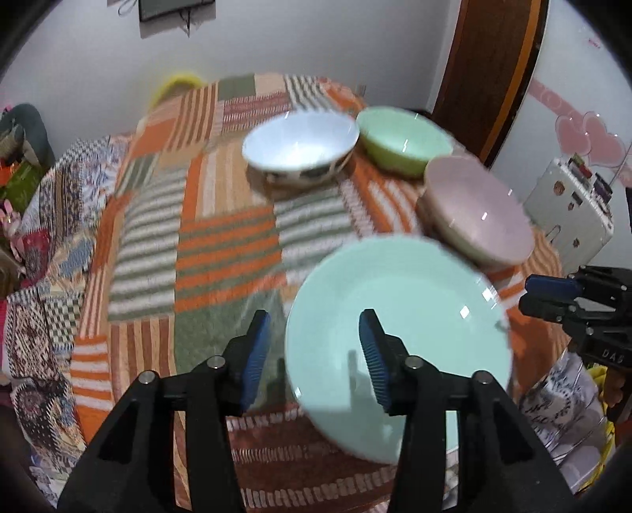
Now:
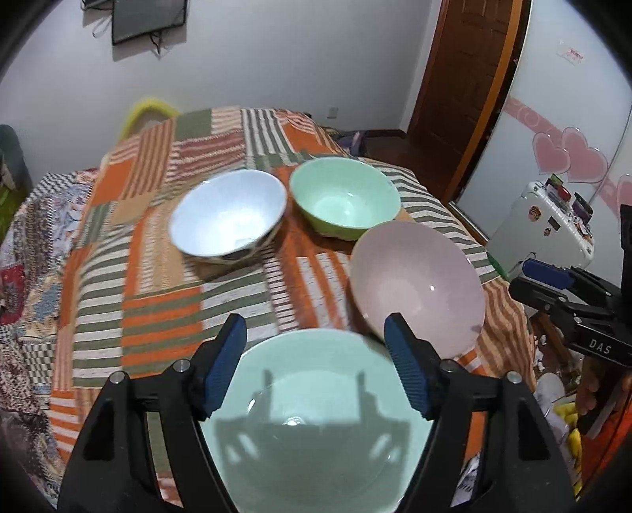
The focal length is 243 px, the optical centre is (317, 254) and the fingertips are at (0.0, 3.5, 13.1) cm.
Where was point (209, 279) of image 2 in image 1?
[279, 200]
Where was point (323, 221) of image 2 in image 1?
[391, 152]
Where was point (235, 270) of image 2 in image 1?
[307, 192]
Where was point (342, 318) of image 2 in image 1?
[417, 231]
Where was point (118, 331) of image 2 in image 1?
[172, 255]
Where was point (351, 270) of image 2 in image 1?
[419, 194]
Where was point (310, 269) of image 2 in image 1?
[382, 192]
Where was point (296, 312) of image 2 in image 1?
[375, 224]
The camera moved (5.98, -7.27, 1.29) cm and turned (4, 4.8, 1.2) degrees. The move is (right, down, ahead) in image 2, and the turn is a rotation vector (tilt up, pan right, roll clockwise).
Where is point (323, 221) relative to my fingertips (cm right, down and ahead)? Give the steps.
Same point in image 1: (391, 152)
Lens distortion: too large to triangulate
Depth ≈ 26.5 cm
Right of the camera = (x - centre x) · depth / focal length = (323 - 317) · 26.5 / 243 = 0.7 cm
Down from the camera = (y - centre y) · depth / focal length = (221 - 254) · 26.5 / 243 = -3.6 cm
Offset = (right, down, depth) - fingertips = (0.7, -3.6, 26.5) - (0.0, 3.5, 13.1) = (0.7, -7.1, 13.4) cm
Would the fingertips close on that exact spot? no
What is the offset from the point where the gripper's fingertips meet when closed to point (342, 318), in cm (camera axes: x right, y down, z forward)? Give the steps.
Same point in image 1: (417, 231)
Lens distortion: small
With the camera's turn undone = (417, 231) rotated by (-4, -4.8, -1.2) degrees = (393, 247)
Disparity in y = 247 - 318 = -71 px
Pixels from centre = 247 - 254 = -7 px
Depth = (focal length · move down - pixels from centre · move ahead) / disparity = (243 · (-7.27) - (-7) · 1.29) / (-71) = (-1766.61 - (-9.03)) / (-71) = -1757.58 / (-71) = 24.8 cm
Right of the camera ≈ 2.6 cm
Down from the camera ≈ 6.7 cm
Offset = (right, down, depth) - fingertips = (2.6, 6.7, 24.8) - (0.0, 3.5, 13.1) = (2.6, 3.2, 11.7) cm
Would the fingertips close on that exact spot? no
